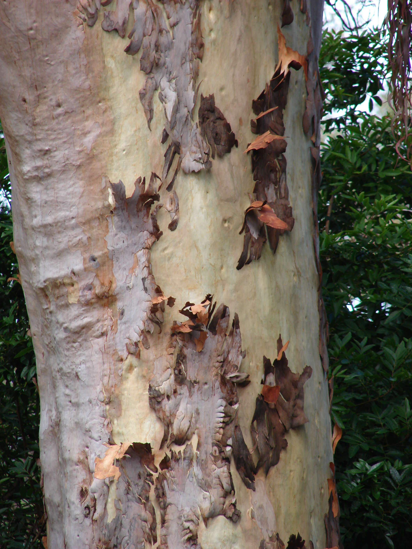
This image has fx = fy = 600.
Please estimate how far the orange bark flake at pixel (289,57) lies from the curled bark flake at pixel (271,160). I need it in centimeters. Roughly is fine. Answer: 19cm
Quick one: depth of the orange bark flake at pixel (289,57) in centimeters? Roughly is fine. Answer: 110cm
What depth would a depth sensor at the camera report for the curled bark flake at pixel (271,160) in centimeters? Roughly is fine. Answer: 109cm
